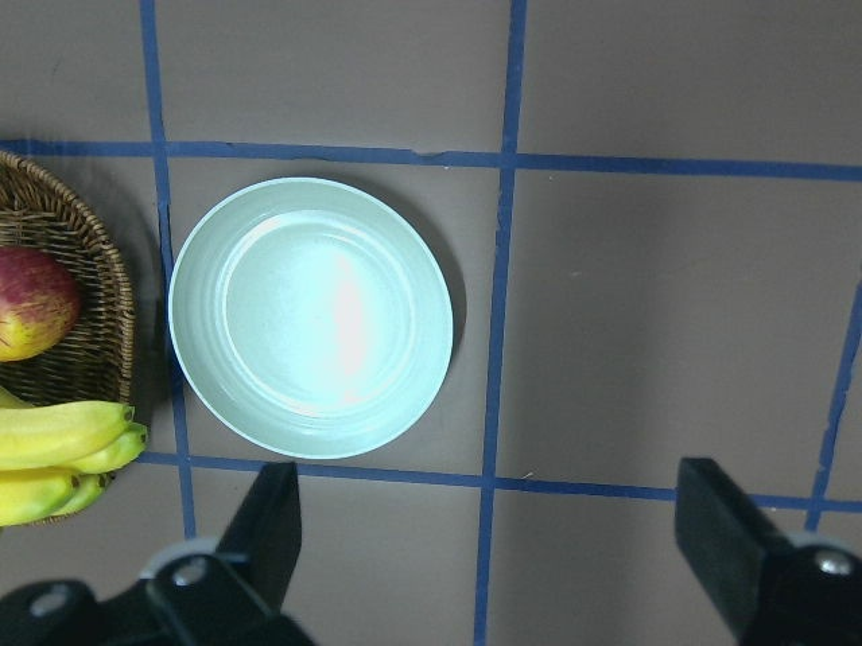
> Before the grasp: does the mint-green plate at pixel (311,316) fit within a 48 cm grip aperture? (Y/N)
Y
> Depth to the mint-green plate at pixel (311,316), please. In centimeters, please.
Around 44.2 cm
